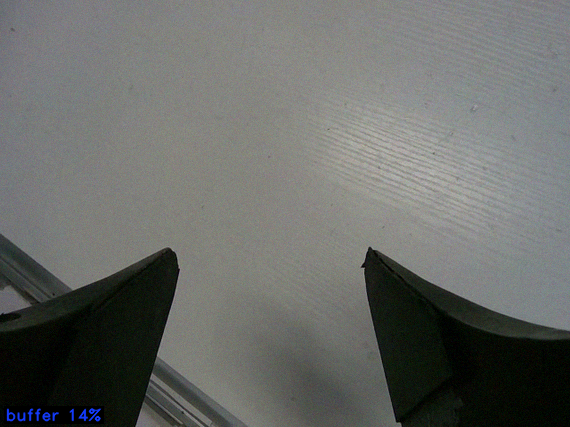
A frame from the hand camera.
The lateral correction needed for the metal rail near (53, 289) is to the left.
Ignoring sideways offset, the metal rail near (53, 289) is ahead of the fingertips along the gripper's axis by 8 cm.
